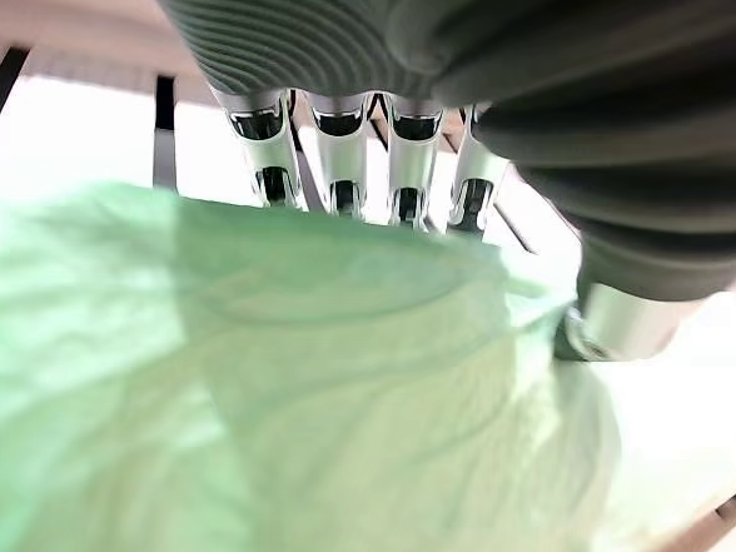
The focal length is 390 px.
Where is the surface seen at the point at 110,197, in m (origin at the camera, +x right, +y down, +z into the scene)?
(-0.087, -0.027, 0.139)

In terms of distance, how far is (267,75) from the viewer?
82 millimetres

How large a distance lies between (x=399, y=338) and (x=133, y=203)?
10.2 centimetres

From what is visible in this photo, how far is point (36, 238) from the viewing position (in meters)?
0.124

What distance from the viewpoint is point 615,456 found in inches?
4.72

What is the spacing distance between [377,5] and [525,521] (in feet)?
0.383

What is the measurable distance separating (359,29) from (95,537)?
0.101m

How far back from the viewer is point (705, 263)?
0.193 ft

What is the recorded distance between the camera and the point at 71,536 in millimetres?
72

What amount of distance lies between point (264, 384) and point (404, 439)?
4.0cm

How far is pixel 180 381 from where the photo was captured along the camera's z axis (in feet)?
0.347

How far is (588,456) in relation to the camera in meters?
0.116

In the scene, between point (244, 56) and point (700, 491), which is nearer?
point (244, 56)

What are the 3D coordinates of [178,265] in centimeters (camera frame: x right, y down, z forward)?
(-6.1, -0.3, 13.1)

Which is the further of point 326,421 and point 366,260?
point 366,260

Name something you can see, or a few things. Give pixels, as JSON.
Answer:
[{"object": "long pale-green leafy cabbage", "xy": [258, 378]}]

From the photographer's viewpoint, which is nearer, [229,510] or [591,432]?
[229,510]

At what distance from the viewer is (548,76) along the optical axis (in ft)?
0.146
